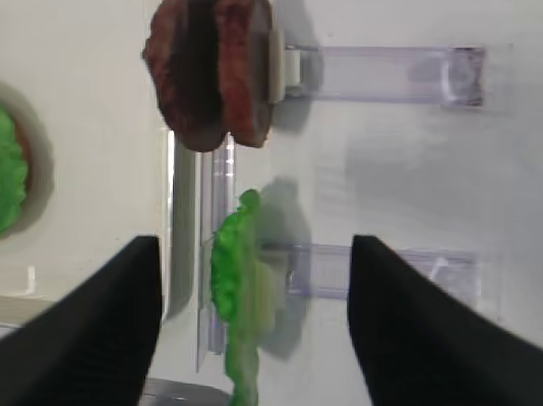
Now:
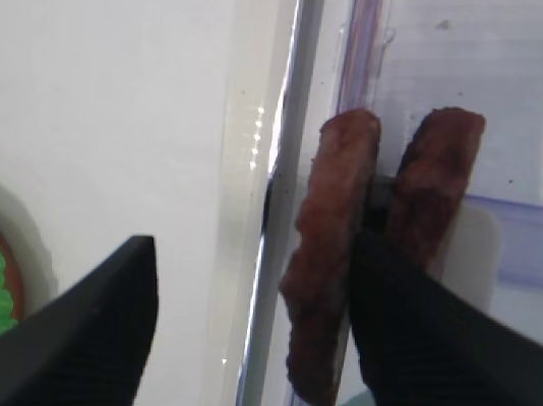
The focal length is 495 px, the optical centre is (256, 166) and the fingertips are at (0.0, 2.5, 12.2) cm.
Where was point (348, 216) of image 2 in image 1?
[174, 15]
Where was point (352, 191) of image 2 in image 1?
[175, 4]
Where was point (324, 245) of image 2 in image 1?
[160, 28]
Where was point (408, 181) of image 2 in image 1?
[222, 4]
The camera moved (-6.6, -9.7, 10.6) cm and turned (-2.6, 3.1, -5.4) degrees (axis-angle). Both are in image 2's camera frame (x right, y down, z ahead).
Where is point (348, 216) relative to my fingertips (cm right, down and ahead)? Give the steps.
In image 1: (174, 15)
Lens distortion: small
Without the rotation = (174, 15) rotated by (2.6, -3.1, 5.4) degrees = (161, -20)
Parallax in y = -20 − 216 = -236 px
Pixels from centre = -20 − 166 = -186 px
Depth = (focal length × move down − pixels from centre × move ahead) / parallax = (495 × (-9.7) − (-186) × 10.6) / (-236) = (-4801.5 − (-1971.6)) / (-236) = -2829.9 / (-236) = 12.0 cm
Right of the camera = (x − centre x) × depth / focal length = (348 − 256) × 12.0 / 495 = 2.2 cm
Down from the camera = (y − centre y) × depth / focal length = (216 − 166) × 12.0 / 495 = 1.2 cm
From the fingertips = (right, down, depth) − fingertips = (2.2, 1.2, 12.0) − (0.0, 2.5, 12.2) = (2.2, -1.3, -0.2) cm
If I closed now, would that point be between the fingertips? maybe
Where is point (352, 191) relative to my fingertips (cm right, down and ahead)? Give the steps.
In image 1: (175, 4)
Lens distortion: small
Without the rotation = (175, 4) rotated by (2.6, -3.1, 5.4) degrees = (163, -31)
Parallax in y = -31 − 191 = -222 px
Pixels from centre = -31 − 166 = -197 px
Depth = (focal length × move down − pixels from centre × move ahead) / parallax = (495 × (-9.7) − (-197) × 10.6) / (-222) = (-4801.5 − (-2088.2)) / (-222) = -2713.3 / (-222) = 12.2 cm
Right of the camera = (x − centre x) × depth / focal length = (352 − 256) × 12.2 / 495 = 2.4 cm
Down from the camera = (y − centre y) × depth / focal length = (191 − 166) × 12.2 / 495 = 0.6 cm
From the fingertips = (right, down, depth) − fingertips = (2.4, 0.6, 12.2) − (0.0, 2.5, 12.2) = (2.4, -1.9, 0.0) cm
If I closed now, would that point be between the fingertips? no
